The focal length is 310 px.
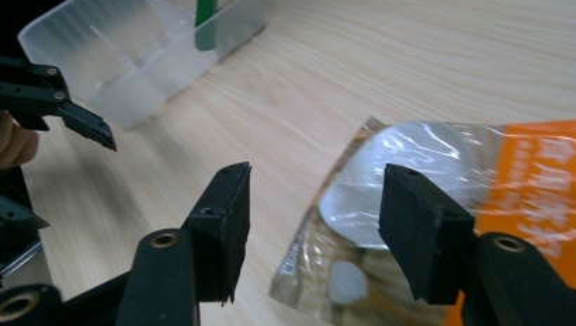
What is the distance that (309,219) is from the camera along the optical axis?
0.603ft

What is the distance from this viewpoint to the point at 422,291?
2.95 inches

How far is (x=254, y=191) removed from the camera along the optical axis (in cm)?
24.1

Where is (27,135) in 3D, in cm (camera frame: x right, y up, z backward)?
(-22.0, 2.3, -25.4)

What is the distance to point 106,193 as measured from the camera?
28.5cm

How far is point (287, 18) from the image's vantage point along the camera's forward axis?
0.375 m

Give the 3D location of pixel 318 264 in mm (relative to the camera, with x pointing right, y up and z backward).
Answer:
(16, -56, -167)

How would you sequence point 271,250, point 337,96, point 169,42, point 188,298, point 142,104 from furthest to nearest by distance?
point 169,42 > point 142,104 > point 337,96 > point 271,250 > point 188,298

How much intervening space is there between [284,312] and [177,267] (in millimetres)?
145

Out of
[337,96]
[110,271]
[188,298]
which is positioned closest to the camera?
[188,298]

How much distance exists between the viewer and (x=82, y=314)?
59 mm

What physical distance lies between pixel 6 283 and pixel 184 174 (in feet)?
0.979

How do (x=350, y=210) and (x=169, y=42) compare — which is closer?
(x=350, y=210)

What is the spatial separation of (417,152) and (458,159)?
0.021 m

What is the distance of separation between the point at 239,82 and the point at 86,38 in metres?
0.205

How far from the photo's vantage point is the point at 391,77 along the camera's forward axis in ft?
0.885

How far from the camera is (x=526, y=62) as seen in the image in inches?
9.43

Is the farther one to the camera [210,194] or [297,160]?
[297,160]

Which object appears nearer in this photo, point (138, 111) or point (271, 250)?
point (271, 250)

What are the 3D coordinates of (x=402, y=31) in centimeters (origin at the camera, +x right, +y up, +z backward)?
(11.3, 13.0, -30.2)

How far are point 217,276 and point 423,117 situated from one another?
0.701ft

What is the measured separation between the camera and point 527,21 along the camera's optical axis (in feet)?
0.868

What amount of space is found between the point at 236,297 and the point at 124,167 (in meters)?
0.184
